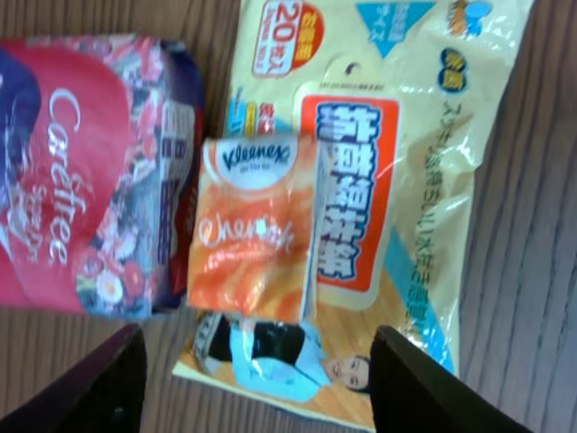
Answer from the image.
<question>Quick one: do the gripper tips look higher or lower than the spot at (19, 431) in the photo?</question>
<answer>higher</answer>
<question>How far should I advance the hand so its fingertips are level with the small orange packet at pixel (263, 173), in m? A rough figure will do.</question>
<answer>about 0.10 m</answer>
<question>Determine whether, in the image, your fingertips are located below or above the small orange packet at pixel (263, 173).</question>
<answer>below</answer>
